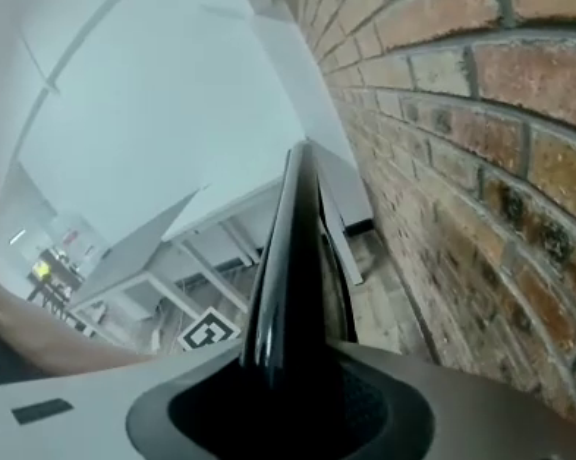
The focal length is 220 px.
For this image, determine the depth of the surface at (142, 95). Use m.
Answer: 1.032 m
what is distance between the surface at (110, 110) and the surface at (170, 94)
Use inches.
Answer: 18.3 in
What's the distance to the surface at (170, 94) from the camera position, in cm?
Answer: 103.5 cm
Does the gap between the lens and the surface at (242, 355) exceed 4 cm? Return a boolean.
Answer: True
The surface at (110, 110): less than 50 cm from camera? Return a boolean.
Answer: False
